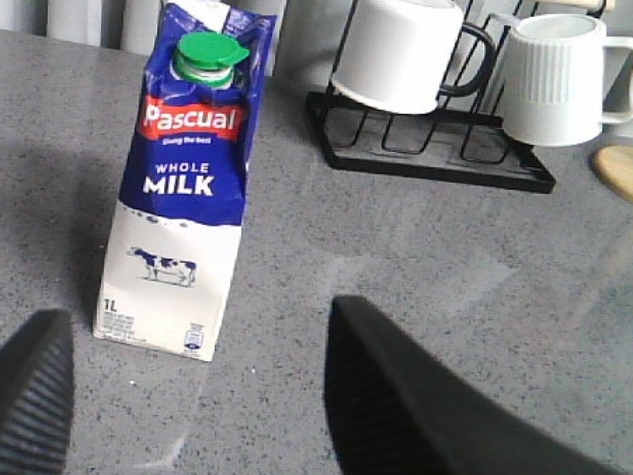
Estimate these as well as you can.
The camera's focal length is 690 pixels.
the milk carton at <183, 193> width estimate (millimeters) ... 62
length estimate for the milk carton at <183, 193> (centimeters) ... 21
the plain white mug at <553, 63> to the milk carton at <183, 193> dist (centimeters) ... 40
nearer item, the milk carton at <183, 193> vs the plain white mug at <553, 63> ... milk carton
